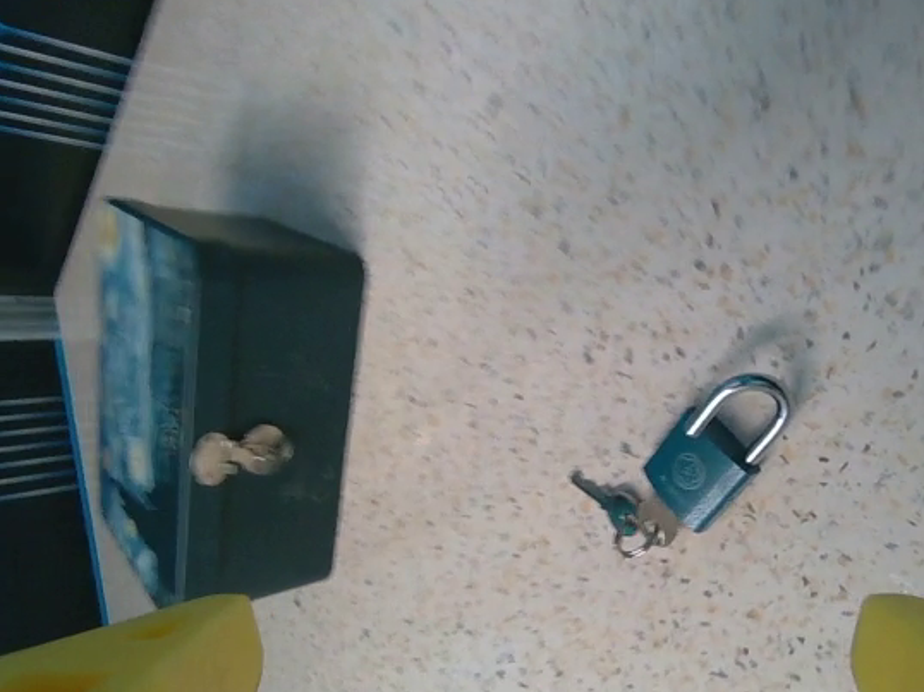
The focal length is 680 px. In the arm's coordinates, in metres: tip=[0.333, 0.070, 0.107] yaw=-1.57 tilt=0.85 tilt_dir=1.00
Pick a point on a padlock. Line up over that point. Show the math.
Padlock: pixel (711, 467)
Going straight down, the gripper lands at: (830, 509)
Error right in the picture ≈ -0.026 m
Error up in the picture ≈ 0.008 m
Picture right, in the arm's axes = (cos(yaw), sin(yaw)) = (cos(-1.57), sin(-1.57)) = (0.001, -1.000)
Picture up, in the arm's axes = (-sin(yaw), cos(yaw)) = (1.000, 0.001)
Move = error right × picture right + error up × picture up = -0.026 × (0.001, -1.000) + 0.008 × (1.000, 0.001) = (0.008, 0.026) m
New position = tip + move = (0.333, 0.070) + (0.008, 0.026) = (0.341, 0.096) m
Length of the move = √(0.008² + 0.026²) = 0.027 m
Lined up already (within 0.02 m)? 0.027 ≥ 0.02, so no
